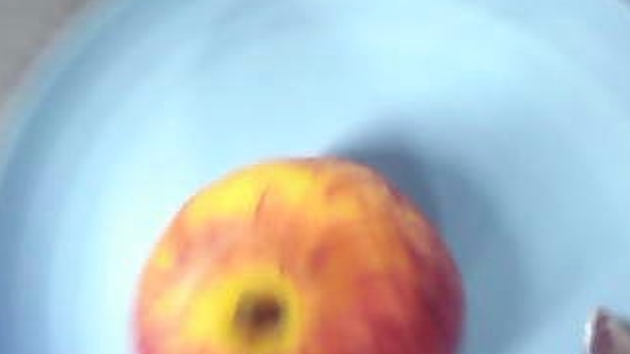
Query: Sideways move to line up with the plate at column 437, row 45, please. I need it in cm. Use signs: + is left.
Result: -3.8
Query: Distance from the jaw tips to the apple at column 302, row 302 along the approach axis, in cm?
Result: 3.2
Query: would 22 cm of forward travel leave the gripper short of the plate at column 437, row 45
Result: No
